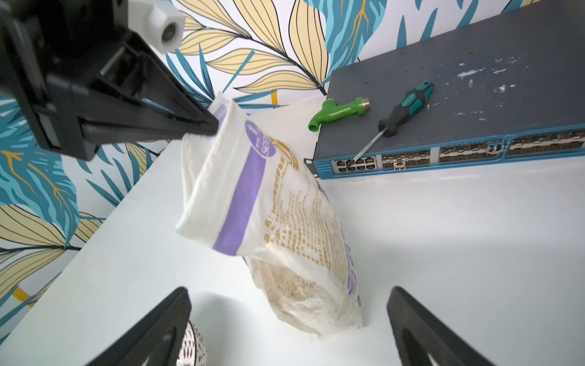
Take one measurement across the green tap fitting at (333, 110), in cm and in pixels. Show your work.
True size ≈ 9.8 cm
Edges: (311, 119), (368, 99)
Size in the image = √((368 - 311)² + (119 - 99)²) = 60 px
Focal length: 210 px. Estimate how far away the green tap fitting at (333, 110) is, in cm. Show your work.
Distance = focal length · true size / size in the image = 210 · 9.8 / 60 = 34.3 cm
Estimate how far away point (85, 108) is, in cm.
11.6
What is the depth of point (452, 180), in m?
0.26
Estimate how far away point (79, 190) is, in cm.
61.9
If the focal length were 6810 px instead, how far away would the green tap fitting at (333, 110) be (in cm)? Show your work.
Distance = focal length · true size / size in the image = 6810 · 9.8 / 60 = 1112.3 cm
